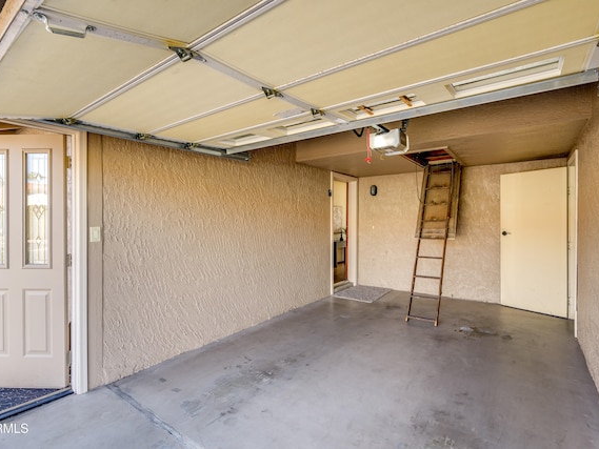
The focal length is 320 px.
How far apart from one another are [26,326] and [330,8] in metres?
3.10

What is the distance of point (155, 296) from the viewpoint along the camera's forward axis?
9.65ft

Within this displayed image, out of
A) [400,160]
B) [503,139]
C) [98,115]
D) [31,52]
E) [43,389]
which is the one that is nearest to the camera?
[31,52]

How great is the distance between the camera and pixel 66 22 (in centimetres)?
107

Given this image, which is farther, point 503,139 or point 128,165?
point 503,139

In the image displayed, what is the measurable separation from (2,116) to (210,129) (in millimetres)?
1273

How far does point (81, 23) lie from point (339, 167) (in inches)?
173

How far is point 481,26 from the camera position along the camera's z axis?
1262 millimetres

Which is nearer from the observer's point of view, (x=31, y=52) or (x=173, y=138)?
(x=31, y=52)

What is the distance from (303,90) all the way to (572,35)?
1196mm

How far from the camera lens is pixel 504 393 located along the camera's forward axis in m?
2.48

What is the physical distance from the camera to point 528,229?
4588mm

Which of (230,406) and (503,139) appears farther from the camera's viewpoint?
(503,139)

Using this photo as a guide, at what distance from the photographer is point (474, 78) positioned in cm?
174

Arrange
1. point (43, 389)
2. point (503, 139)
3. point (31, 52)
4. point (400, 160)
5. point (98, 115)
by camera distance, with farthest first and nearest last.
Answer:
1. point (400, 160)
2. point (503, 139)
3. point (43, 389)
4. point (98, 115)
5. point (31, 52)

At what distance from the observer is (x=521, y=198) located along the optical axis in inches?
184

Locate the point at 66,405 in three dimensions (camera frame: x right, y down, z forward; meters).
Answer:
(-1.71, 1.33, 2.28)

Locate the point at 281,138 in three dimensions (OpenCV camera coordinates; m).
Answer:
(-0.16, -0.77, 2.83)

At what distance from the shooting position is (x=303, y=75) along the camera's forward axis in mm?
1631

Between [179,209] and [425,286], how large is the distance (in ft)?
14.5

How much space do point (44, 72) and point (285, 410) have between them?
2417 millimetres

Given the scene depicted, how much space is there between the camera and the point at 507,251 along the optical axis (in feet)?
15.8

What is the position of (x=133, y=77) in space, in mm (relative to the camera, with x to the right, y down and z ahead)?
(-828, -733, 1554)
